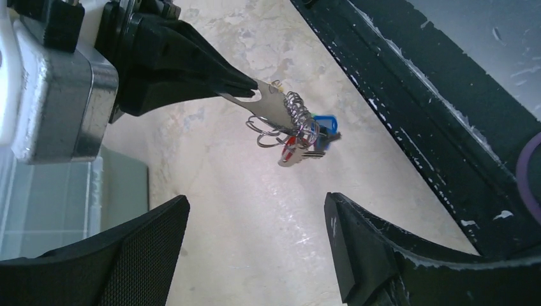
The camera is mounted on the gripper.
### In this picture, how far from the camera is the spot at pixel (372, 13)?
37.4 cm

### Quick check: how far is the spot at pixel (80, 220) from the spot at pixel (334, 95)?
41.9 cm

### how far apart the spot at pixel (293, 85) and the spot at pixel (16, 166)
40.9 cm

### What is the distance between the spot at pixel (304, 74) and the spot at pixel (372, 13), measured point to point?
12.2 cm

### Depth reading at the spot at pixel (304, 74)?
41.7 cm

